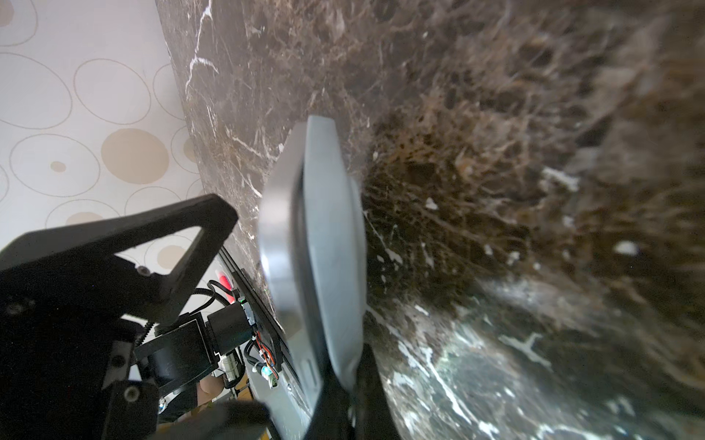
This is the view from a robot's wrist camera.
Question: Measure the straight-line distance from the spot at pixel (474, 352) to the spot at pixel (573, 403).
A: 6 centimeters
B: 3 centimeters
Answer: B: 3 centimeters

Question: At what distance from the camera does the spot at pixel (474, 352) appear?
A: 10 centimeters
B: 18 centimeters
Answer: A: 10 centimeters

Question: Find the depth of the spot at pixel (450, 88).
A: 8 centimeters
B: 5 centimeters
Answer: A: 8 centimeters

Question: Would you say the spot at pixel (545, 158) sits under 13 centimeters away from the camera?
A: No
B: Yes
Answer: B: Yes

